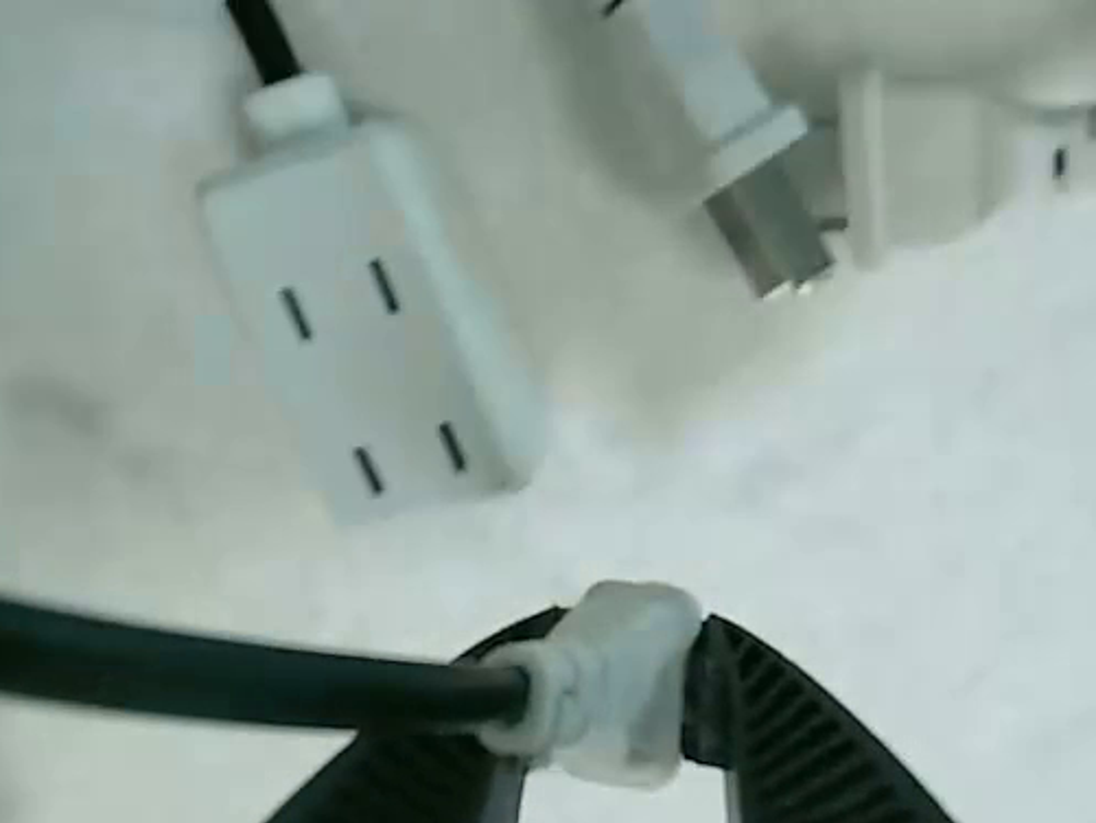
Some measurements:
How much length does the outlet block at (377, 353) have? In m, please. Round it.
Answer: 0.06 meters.
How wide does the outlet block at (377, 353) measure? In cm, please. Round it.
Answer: 3 centimeters.
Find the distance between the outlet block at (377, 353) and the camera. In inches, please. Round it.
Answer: 5 inches.
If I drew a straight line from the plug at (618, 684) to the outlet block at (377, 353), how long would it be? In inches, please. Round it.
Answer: 2 inches.
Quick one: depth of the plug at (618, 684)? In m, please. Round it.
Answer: 0.12 meters.
